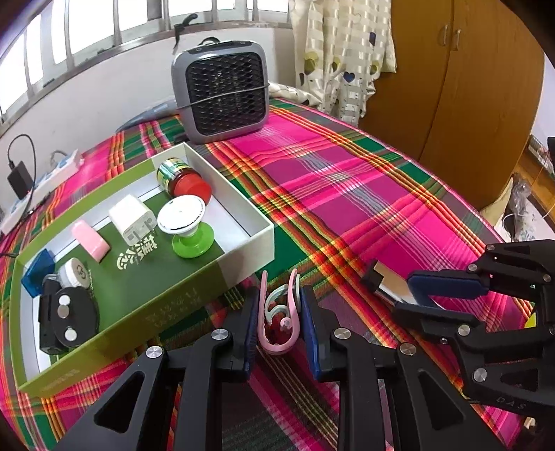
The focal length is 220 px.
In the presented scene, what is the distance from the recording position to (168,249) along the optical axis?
148mm

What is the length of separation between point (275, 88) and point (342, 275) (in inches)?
16.85

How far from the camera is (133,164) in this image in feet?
0.755

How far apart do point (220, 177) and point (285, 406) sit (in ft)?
0.504

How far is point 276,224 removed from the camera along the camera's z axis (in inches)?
6.53

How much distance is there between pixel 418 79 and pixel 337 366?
3.216ft

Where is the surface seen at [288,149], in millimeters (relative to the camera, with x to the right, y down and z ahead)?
(12, -89, 245)

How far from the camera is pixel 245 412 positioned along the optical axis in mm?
81

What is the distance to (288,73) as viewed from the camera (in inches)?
25.44

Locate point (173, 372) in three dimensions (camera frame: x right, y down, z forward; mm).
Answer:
(-38, 53, 59)

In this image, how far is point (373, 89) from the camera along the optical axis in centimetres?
74.7

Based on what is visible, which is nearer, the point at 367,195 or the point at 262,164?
the point at 367,195

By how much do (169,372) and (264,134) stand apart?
28.3 cm

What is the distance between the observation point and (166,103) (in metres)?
0.343

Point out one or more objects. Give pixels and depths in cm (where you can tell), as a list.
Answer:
- small white round cap (76,272)
- small pink block (90,240): 12.7 cm
- black grille (225,100): 22.0 cm
- white-topped green stand (187,226): 12.3 cm
- white cube-shaped charger plug (132,219): 14.2 cm

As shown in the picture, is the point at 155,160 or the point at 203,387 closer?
the point at 203,387

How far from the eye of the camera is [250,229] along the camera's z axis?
15.1 centimetres

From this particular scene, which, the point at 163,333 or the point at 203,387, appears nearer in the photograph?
the point at 203,387
